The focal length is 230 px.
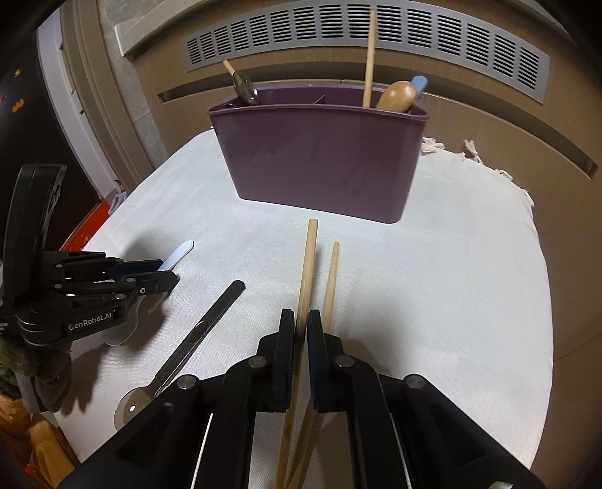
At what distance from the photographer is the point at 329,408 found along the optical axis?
0.07 metres

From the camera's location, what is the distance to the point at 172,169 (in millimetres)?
317

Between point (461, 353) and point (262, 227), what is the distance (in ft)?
0.65

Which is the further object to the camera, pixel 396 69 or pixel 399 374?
pixel 396 69

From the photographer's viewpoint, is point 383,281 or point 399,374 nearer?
point 399,374

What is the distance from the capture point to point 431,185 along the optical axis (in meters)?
0.23

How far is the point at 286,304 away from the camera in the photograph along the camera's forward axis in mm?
165

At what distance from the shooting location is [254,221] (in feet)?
0.72

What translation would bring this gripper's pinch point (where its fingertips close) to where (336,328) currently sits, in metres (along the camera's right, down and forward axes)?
(0.024, 0.013, 0.021)

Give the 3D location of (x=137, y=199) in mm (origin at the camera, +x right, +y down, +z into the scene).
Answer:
(-247, -85, 282)

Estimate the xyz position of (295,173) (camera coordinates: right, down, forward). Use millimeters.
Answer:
(-4, -71, 192)

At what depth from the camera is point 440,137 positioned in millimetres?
246

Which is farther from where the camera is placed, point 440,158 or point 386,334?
point 440,158

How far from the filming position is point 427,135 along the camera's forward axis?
25.5 centimetres

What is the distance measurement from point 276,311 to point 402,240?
0.12 metres

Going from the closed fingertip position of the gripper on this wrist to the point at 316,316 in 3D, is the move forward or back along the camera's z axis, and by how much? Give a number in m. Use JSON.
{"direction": "back", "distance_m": 0.019}

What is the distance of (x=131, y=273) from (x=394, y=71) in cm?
37.1

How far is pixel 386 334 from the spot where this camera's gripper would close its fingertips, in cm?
6.1

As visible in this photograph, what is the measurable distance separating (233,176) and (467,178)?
278mm

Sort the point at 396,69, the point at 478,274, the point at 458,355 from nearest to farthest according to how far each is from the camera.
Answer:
the point at 458,355 → the point at 478,274 → the point at 396,69

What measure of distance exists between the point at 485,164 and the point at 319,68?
27.3 centimetres

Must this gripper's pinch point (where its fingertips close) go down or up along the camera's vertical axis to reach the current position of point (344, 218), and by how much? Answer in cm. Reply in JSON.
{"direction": "up", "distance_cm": 7.1}

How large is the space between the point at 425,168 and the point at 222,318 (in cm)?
27.4

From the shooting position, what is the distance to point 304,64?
0.821 feet

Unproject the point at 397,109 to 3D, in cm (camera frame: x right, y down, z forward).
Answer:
(8.5, -12.7, 16.0)

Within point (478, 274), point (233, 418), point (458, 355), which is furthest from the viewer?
point (478, 274)

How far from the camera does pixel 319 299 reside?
164mm
